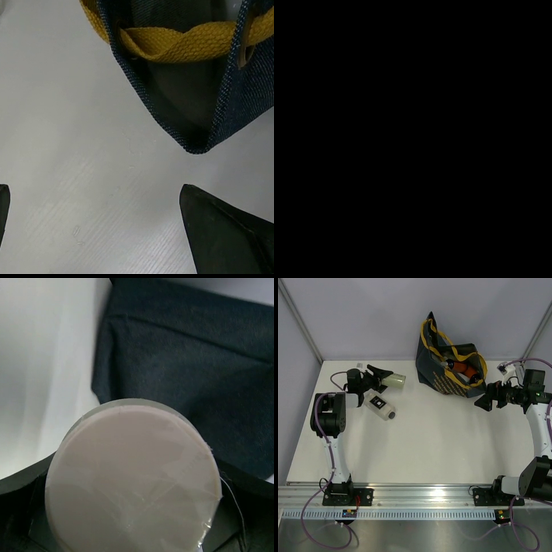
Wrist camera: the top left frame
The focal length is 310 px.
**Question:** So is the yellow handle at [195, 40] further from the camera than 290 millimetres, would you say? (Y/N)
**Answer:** N

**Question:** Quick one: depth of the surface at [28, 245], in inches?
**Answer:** Its depth is about 14.7 inches.

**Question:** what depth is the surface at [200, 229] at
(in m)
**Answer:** Roughly 0.125 metres.

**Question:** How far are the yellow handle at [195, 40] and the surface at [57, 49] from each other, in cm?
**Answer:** Estimated: 32.6 centimetres.

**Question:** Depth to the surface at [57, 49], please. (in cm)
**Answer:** 42.4 centimetres from the camera.

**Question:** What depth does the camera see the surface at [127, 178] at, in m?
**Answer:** I'd estimate 0.365 metres.

